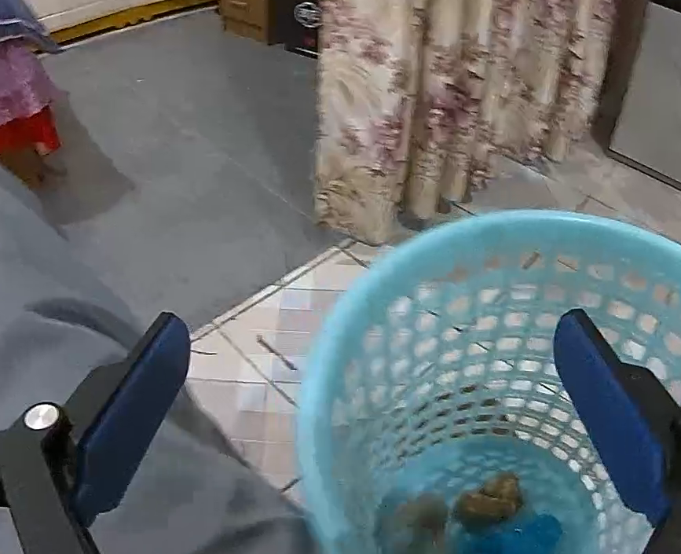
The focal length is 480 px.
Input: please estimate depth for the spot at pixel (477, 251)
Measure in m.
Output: 0.265 metres
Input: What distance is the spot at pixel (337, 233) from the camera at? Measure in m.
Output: 1.035 metres
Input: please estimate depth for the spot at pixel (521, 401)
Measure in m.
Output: 0.356 metres
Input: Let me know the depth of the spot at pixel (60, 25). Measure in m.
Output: 1.907 metres
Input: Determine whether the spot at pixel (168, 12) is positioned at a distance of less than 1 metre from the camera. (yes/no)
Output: No
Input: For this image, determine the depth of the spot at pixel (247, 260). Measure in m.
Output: 0.972 metres
